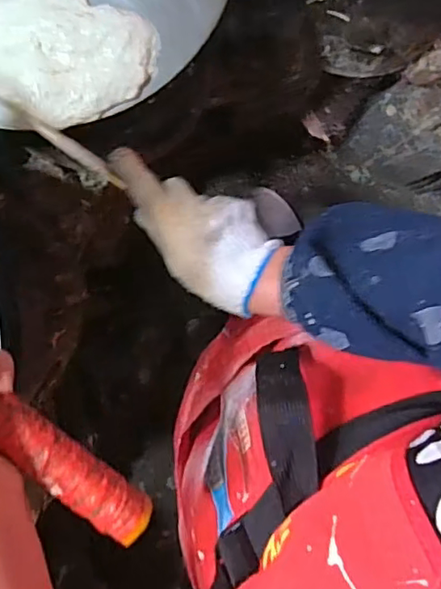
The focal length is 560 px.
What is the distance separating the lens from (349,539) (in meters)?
0.251

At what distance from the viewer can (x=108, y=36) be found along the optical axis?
490mm

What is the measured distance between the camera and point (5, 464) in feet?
1.063

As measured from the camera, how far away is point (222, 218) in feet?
1.555

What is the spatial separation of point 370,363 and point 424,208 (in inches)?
42.41

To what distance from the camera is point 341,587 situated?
0.237 m

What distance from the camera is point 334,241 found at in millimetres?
442

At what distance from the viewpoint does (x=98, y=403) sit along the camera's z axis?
1.359 meters

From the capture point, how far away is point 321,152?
136.1 centimetres

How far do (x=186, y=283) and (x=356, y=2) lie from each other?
44.0 centimetres

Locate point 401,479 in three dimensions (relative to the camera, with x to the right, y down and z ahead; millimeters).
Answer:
(78, 75, 253)

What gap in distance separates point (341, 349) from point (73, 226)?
23.36 inches

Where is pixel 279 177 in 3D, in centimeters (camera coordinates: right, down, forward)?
(15.2, -30.6, 137.8)

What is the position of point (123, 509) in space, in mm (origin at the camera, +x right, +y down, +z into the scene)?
(-54, 117, 346)

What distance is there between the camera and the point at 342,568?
0.242 meters
